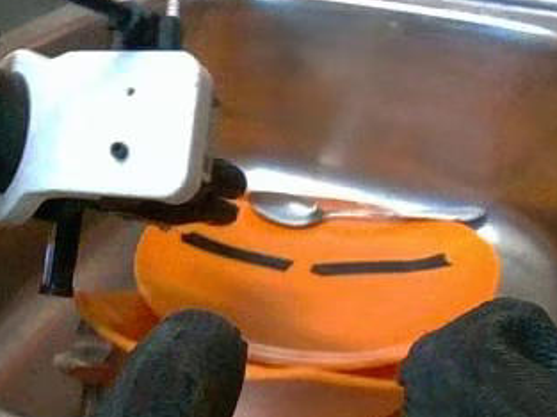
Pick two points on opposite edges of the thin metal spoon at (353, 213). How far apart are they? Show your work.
Actual span ~ 16.1 cm
Endpoints: (251, 207), (481, 221)
Apparent span = sqrt((481 - 251)**2 + (221 - 207)**2) = 230 px
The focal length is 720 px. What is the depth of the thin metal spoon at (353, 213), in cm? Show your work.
Distance = focal length * actual span / apparent span = 720 * 16.1 / 230 = 50.4 cm
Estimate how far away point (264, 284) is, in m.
0.447
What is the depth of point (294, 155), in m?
0.532
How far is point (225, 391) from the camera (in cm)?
8.9
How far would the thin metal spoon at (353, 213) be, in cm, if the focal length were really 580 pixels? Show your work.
Distance = focal length * actual span / apparent span = 580 * 16.1 / 230 = 40.6 cm
